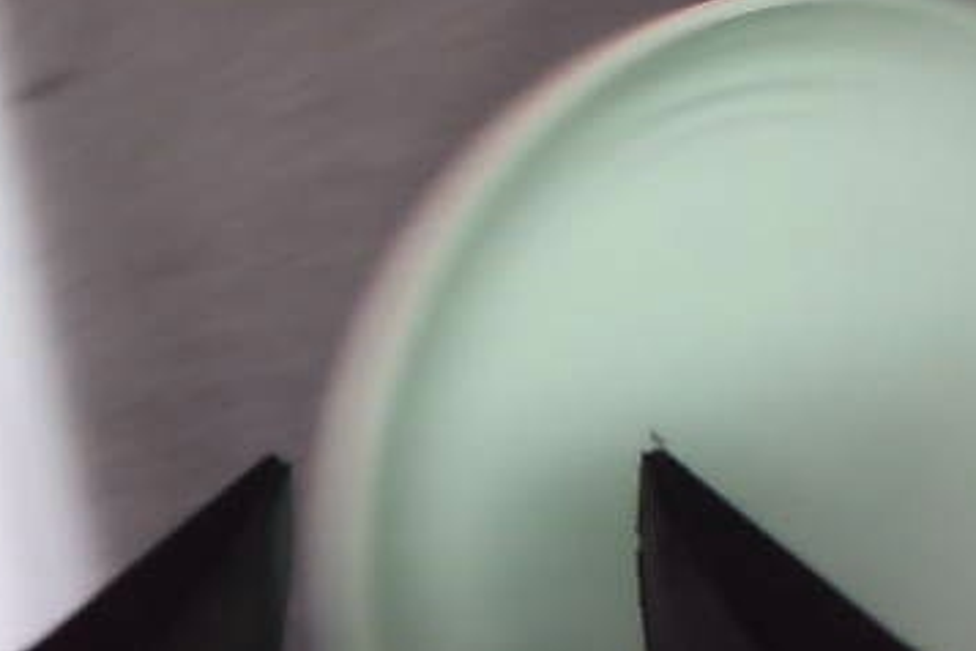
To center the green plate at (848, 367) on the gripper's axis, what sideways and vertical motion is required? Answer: right 7.8 centimeters; down 5.1 centimeters
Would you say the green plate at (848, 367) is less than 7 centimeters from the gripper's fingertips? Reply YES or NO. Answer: NO
